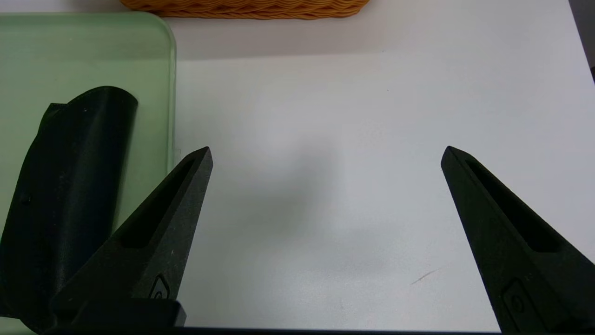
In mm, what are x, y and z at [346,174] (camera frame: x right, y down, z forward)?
(40, 4, 262)

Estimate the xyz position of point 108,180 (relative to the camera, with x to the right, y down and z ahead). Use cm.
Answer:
(-14.1, 0.8, 22.0)

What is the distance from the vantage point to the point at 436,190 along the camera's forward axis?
10.33 inches

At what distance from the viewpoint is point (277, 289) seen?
236 mm

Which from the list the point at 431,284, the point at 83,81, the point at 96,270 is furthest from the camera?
the point at 83,81

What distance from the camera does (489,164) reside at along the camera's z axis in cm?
27.1

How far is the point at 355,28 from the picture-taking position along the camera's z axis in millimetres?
300

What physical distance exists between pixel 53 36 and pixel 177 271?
1.014 feet

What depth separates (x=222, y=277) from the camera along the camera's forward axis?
9.28 inches

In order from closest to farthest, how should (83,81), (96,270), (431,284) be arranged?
(96,270) < (431,284) < (83,81)

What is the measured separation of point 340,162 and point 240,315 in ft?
0.480

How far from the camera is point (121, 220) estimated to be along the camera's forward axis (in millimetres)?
240

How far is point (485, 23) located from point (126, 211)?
1.266 ft

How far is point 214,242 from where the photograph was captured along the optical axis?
242 millimetres

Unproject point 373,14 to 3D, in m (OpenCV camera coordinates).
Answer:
(0.075, -0.158, 0.305)

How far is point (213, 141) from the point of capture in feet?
0.861

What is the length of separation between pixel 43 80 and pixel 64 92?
2.2cm

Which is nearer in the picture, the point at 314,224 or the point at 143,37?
the point at 314,224

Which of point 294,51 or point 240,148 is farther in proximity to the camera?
point 294,51

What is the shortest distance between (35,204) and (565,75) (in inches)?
18.59

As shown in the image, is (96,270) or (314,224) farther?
(314,224)

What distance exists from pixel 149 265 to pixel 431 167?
0.251 m

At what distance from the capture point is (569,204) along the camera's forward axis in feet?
0.872
